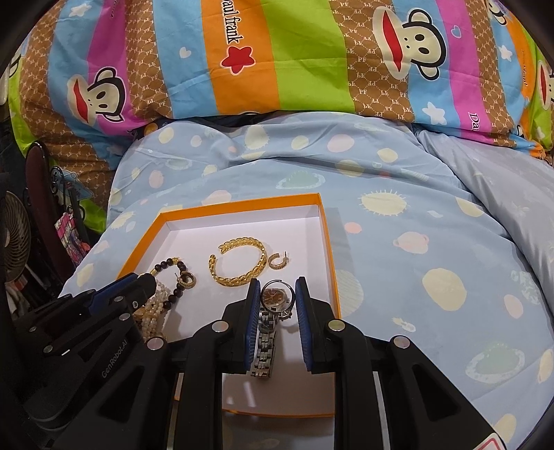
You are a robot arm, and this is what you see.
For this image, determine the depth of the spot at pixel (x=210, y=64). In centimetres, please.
Close to 32.4 cm.
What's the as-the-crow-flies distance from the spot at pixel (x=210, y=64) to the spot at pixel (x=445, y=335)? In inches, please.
They're about 21.5 in apart.
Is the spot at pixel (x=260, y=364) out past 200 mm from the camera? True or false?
false
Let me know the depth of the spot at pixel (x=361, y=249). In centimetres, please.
Roughly 19.8 cm.
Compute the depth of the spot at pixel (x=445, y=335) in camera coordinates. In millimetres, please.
111 mm from the camera.
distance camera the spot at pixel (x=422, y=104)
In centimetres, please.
Estimated at 33.7 cm.
